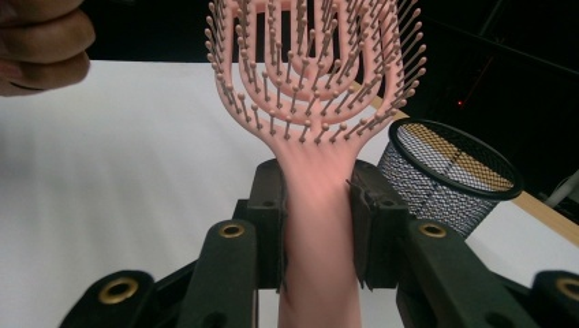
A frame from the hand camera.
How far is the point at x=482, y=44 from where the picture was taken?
100.2 cm
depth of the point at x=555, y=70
84.0 cm
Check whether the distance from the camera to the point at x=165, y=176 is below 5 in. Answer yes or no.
no
